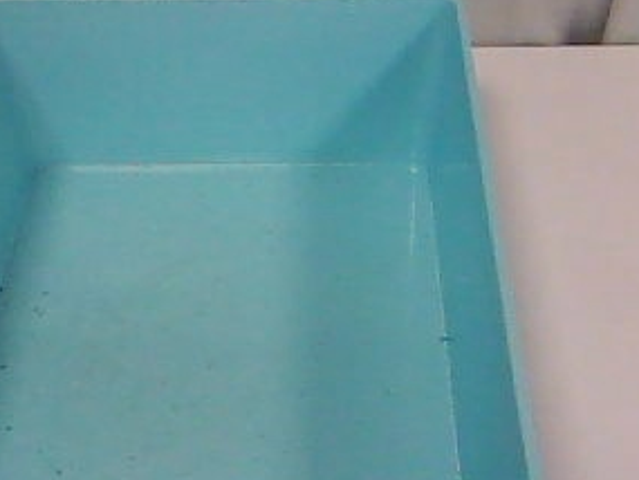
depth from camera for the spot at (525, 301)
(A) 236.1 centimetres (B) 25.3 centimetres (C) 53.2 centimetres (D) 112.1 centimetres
C
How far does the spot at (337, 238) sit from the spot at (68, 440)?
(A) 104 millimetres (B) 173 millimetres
B
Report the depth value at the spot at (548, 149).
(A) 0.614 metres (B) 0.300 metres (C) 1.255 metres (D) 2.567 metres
A
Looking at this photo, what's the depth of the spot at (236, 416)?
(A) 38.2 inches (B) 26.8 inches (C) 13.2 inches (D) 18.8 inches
D
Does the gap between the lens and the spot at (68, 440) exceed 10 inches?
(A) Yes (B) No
A
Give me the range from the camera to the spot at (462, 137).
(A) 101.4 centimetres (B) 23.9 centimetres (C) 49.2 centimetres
C
